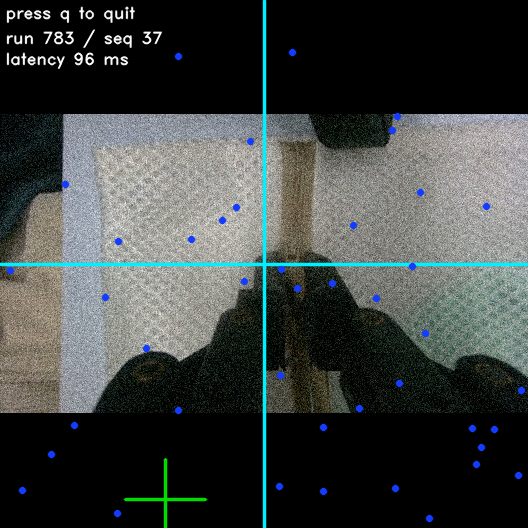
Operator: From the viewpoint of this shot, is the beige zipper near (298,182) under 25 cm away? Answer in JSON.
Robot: {"value": true}
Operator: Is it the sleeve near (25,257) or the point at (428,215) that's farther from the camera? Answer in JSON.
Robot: {"value": "sleeve near (25,257)"}
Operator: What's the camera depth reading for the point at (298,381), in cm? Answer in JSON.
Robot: {"value_cm": 9.1}
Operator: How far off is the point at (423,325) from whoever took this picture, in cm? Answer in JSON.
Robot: {"value_cm": 11.3}
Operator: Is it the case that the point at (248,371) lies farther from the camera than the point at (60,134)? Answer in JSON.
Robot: {"value": false}
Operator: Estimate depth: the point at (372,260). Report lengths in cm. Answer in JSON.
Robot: {"value_cm": 11.3}
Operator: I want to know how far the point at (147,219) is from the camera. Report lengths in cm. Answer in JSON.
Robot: {"value_cm": 11.1}
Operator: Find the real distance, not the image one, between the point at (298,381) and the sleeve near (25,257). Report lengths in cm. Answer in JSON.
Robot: {"value_cm": 19.8}
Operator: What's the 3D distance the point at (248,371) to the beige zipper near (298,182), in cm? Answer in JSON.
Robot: {"value_cm": 8.4}
